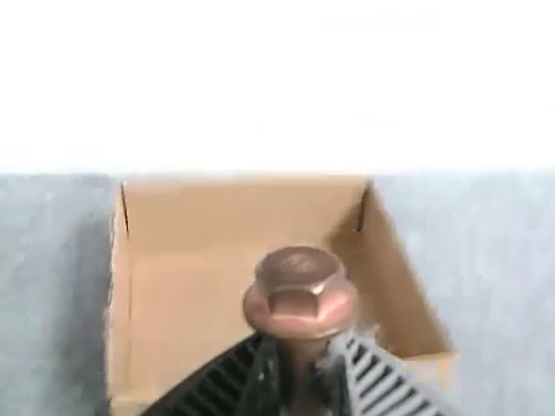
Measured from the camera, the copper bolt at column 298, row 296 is 108 mm away.
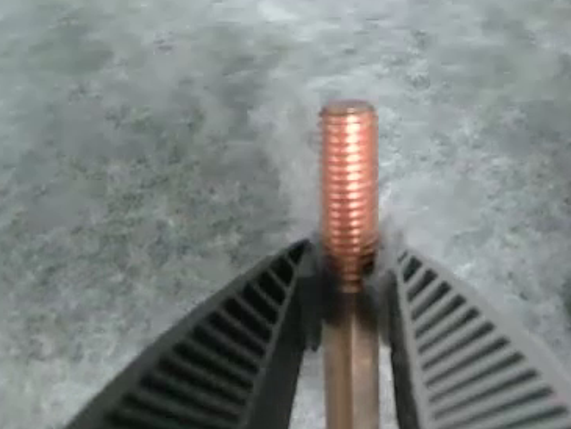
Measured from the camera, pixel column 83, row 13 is 188 mm away.
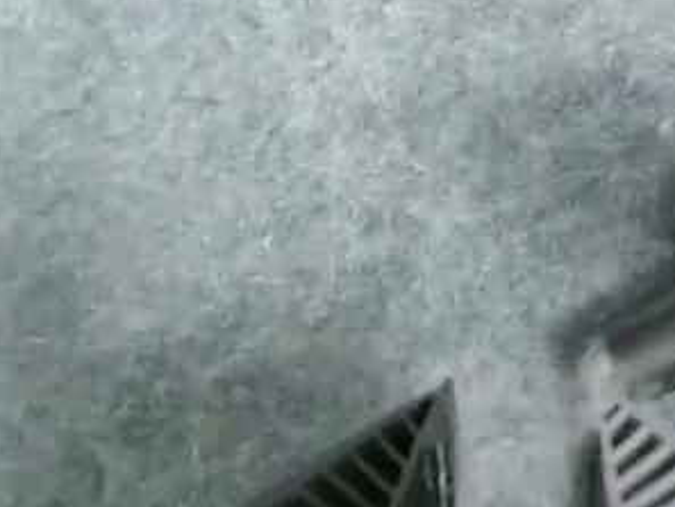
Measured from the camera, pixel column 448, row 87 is 222 mm away.
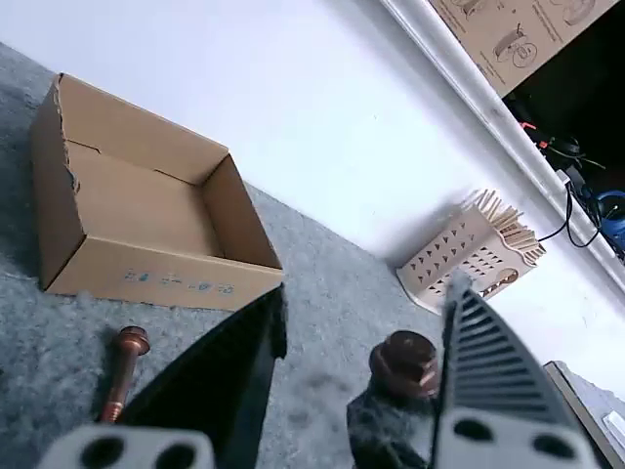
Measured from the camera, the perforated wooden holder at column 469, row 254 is 593 mm away.
